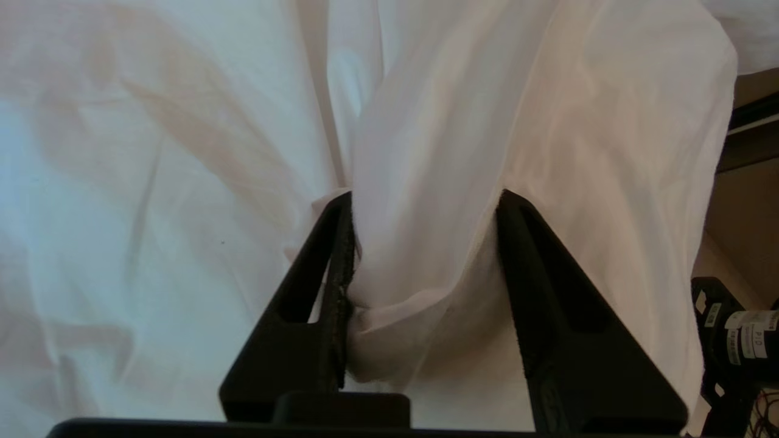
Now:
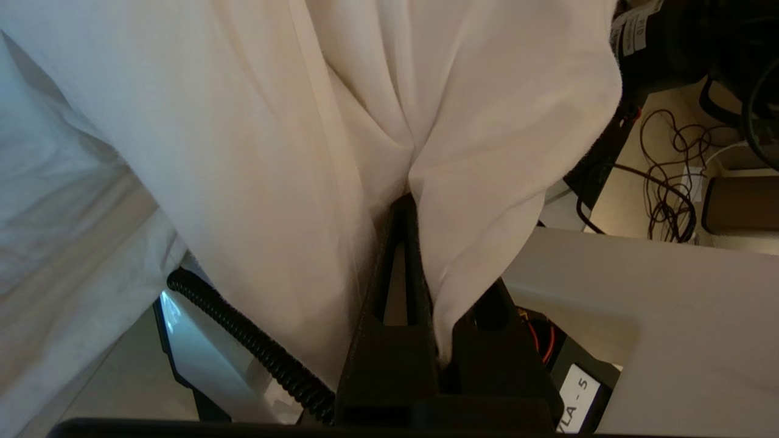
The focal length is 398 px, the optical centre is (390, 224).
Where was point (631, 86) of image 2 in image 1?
[756, 383]
